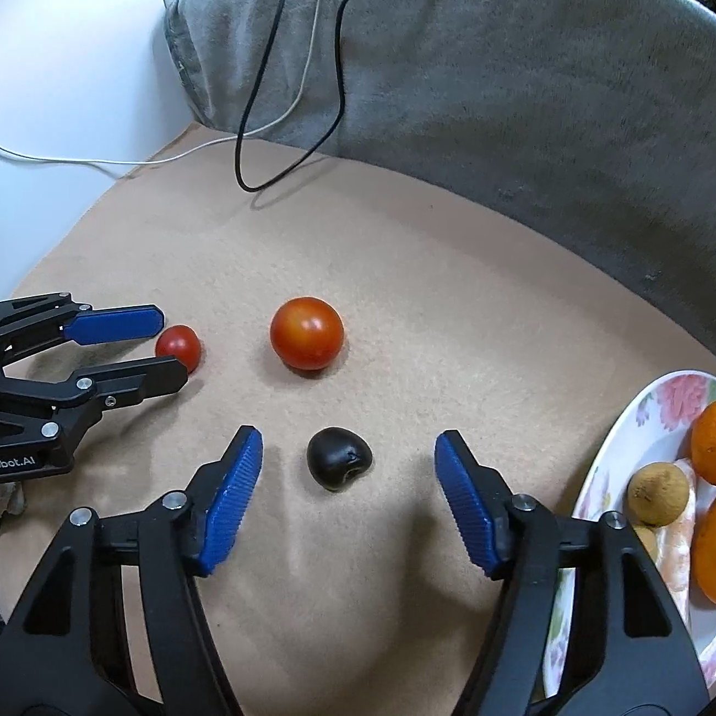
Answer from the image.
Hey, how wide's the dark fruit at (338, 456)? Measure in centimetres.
about 2.2 cm
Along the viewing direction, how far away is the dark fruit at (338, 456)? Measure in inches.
about 4.6 in
